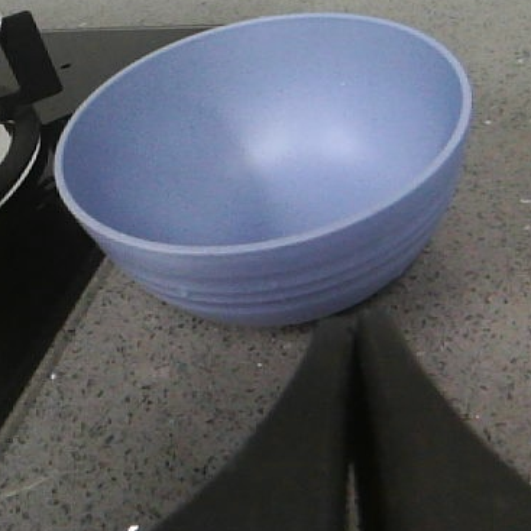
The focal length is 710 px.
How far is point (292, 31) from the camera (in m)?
0.31
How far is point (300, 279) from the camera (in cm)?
21.2
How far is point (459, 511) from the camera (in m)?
0.06
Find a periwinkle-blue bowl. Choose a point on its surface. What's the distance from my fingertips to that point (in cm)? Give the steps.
Where the fingertips would meet: pixel (364, 366), depth ≈ 11.7 cm
Periwinkle-blue bowl: pixel (262, 168), depth ≈ 32.7 cm
Forward = object depth − fingertip depth = 32.7 − 11.7 = 21.0 cm
Right of the fingertips ≈ -4.6 cm
Down from the fingertips ≈ -3.5 cm
Distance = √(forward² + right² + down²) = √(21.0² + (-4.6)² + (-3.5)²) = 21.8 cm
